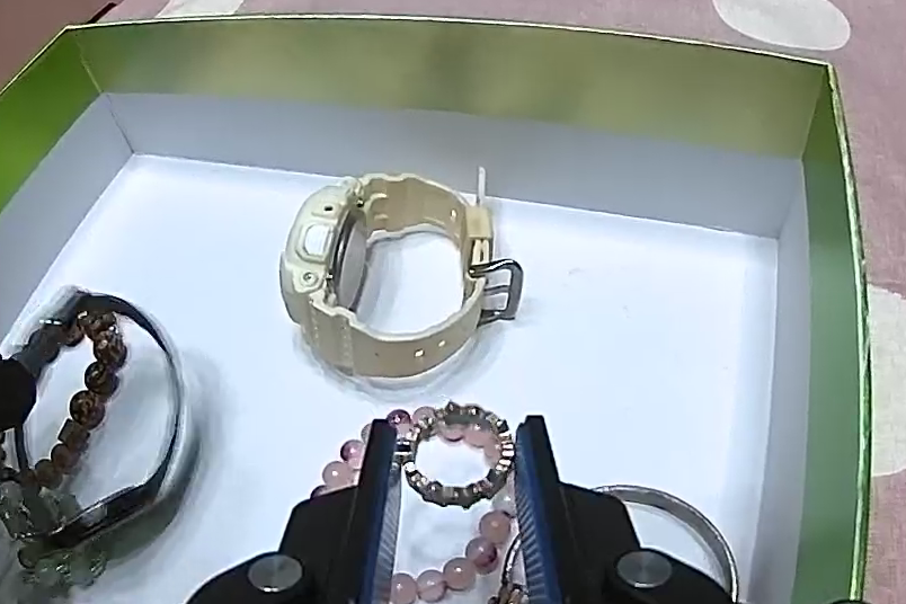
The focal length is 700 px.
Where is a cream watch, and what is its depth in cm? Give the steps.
Position in the image: (331, 240)
Endpoints: (289, 315), (492, 230)
Size in the image = sqrt((492 - 289)^2 + (315 - 230)^2) = 220 px
True size ≈ 6.4 cm
Depth = focal length * true size / size in the image = 700 * 6.4 / 220 = 20.4 cm
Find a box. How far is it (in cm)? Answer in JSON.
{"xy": [669, 185], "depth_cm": 21.3}
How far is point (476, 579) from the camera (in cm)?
16.2
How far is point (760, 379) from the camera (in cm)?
18.7
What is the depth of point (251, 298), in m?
0.229
